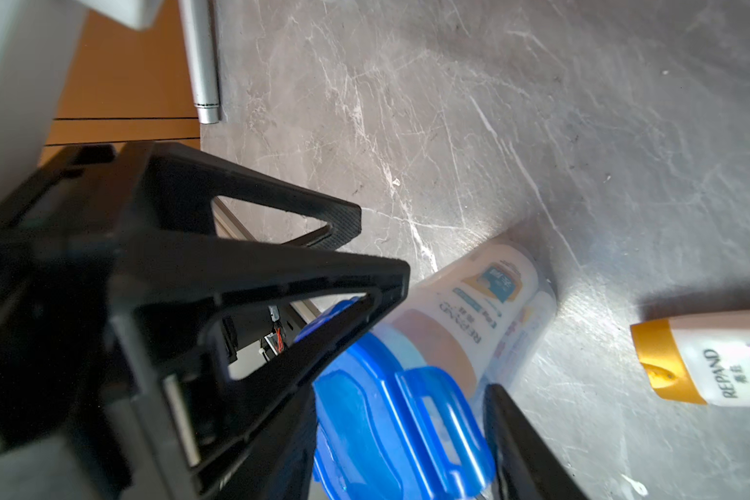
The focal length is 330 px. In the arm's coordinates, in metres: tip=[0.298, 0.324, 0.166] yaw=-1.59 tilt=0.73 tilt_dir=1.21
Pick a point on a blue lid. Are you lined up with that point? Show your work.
Blue lid: pixel (385, 467)
Spot straight below the gripper: (555, 255)
Gap right in the picture ≈ -0.016 m
Gap up in the picture ≈ -0.043 m
Picture right, in the arm's axes = (cos(yaw), sin(yaw)) = (cos(-1.59), sin(-1.59)) = (-0.019, -1.000)
Picture up, in the arm's axes = (-sin(yaw), cos(yaw)) = (1.000, -0.019)
Move = gap right × picture right + gap up × picture up = -0.016 × (-0.019, -1.000) + (-0.043) × (1.000, -0.019) = (-0.043, 0.017) m
Target = tip + move = (0.298, 0.324) + (-0.043, 0.017) = (0.255, 0.341) m
Distance to move = √((-0.043)² + 0.017²) = 0.046 m
Lined up (within 0.02 m)? 0.046 ≥ 0.02, so no
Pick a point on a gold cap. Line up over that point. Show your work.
Gold cap: pixel (658, 353)
Spot straight below the gripper: (555, 255)
Gap right in the picture ≈ 0.058 m
Gap up in the picture ≈ -0.029 m
Picture right, in the arm's axes = (cos(yaw), sin(yaw)) = (cos(-1.59), sin(-1.59)) = (-0.019, -1.000)
Picture up, in the arm's axes = (-sin(yaw), cos(yaw)) = (1.000, -0.019)
Move = gap right × picture right + gap up × picture up = 0.058 × (-0.019, -1.000) + (-0.029) × (1.000, -0.019) = (-0.030, -0.057) m
Target = tip + move = (0.298, 0.324) + (-0.030, -0.057) = (0.268, 0.267) m
Distance to move = √((-0.030)² + (-0.057)²) = 0.064 m
Lined up to begin with (within 0.02 m)? 0.064 ≥ 0.02, so no
